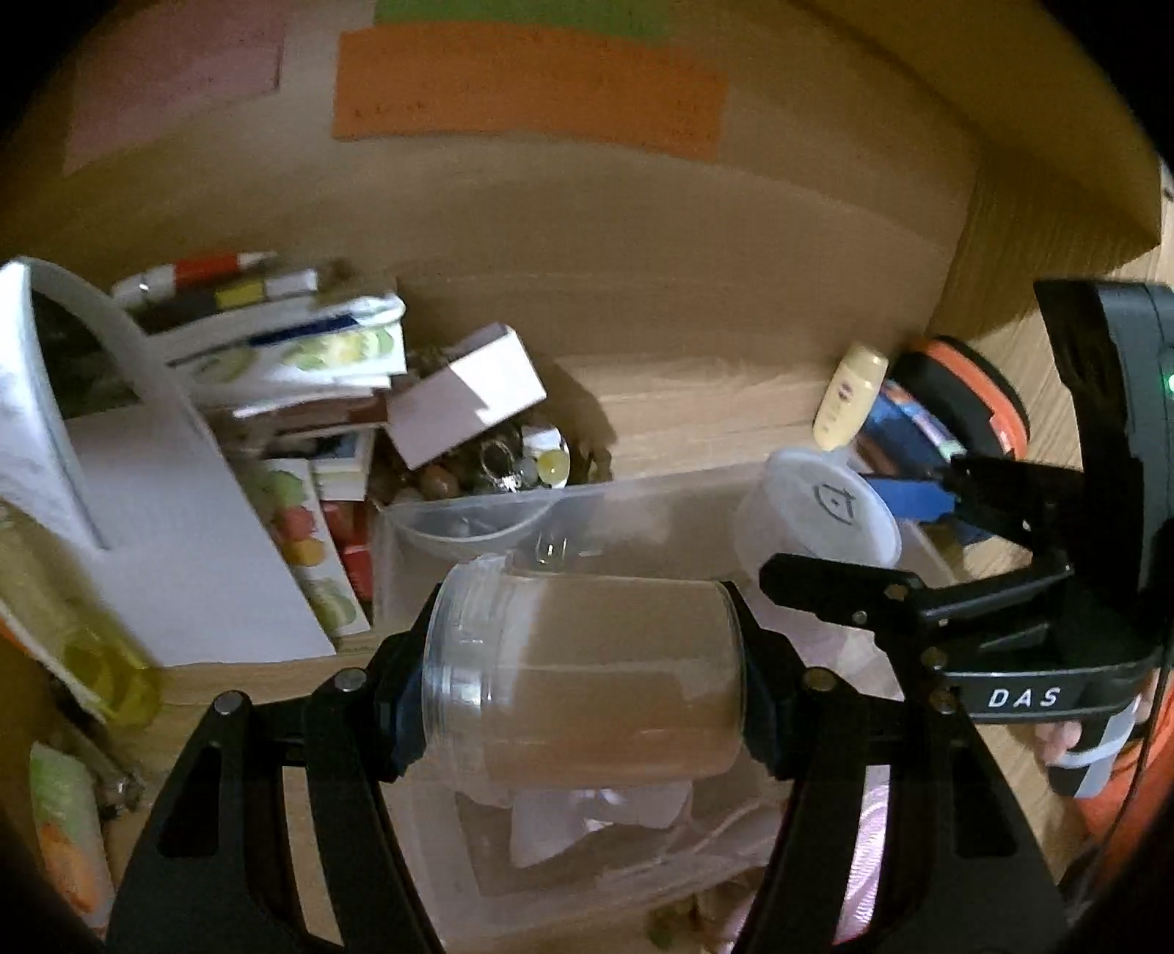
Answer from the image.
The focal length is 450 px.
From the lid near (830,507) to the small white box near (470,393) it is fifteen centimetres.
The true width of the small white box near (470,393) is three centimetres.
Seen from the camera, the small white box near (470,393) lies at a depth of nineteen centimetres.
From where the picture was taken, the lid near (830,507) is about fifteen centimetres away.
